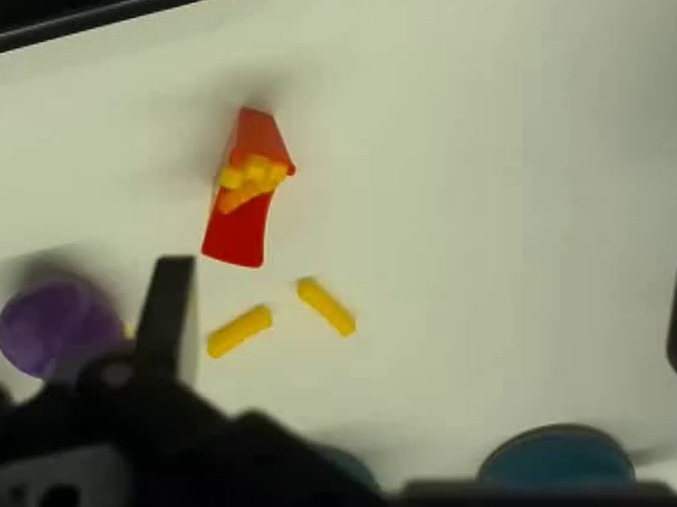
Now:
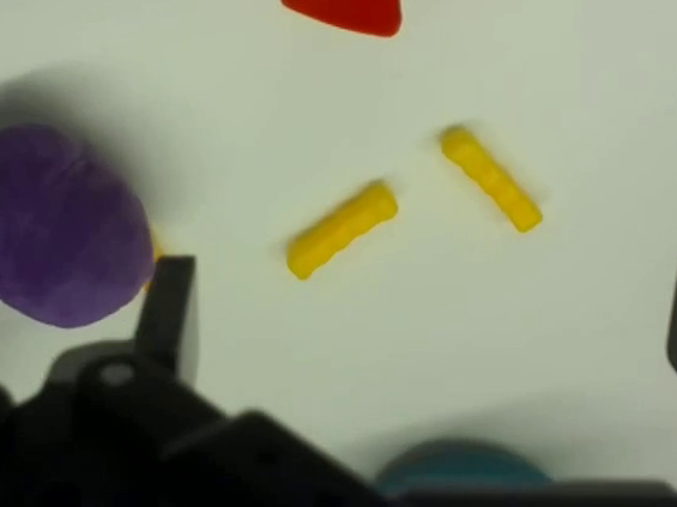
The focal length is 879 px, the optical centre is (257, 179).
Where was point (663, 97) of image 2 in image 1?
[425, 266]
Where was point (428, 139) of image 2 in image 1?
[289, 283]
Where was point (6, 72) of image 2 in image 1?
[43, 245]
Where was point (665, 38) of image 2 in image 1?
[424, 237]
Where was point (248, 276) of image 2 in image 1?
hidden
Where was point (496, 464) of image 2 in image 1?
[334, 461]
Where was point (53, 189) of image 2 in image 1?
[73, 325]
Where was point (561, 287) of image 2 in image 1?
[371, 363]
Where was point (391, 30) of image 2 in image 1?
[259, 264]
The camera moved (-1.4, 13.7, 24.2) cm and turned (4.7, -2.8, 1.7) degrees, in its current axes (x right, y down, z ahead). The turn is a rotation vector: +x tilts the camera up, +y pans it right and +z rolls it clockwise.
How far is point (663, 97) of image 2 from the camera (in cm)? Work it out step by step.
Same point in image 1: (425, 266)
Lens distortion: small
Without the rotation = (425, 266) rotated by (-4.7, 2.8, -1.7) degrees = (476, 335)
Shift in y = 335 - 97 = 238 px
Pixels from centre = 335 - 179 = 156 px
Depth = (focal length * move down - pixels from centre * move ahead) / shift = (879 * 13.7 - 156 * 24.2) / 238 = (12042.3 - 3775.2) / 238 = 8267.1 / 238 = 34.7 cm
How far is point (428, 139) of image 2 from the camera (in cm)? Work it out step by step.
Same point in image 1: (289, 283)
Lens distortion: small
Without the rotation = (289, 283) rotated by (-4.7, 2.8, -1.7) degrees = (337, 356)
Shift in y = 356 - 139 = 217 px
Pixels from centre = 356 - 179 = 177 px
Depth = (focal length * move down - pixels from centre * move ahead) / shift = (879 * 13.7 - 177 * 24.2) / 217 = (12042.3 - 4283.4) / 217 = 7758.9 / 217 = 35.8 cm
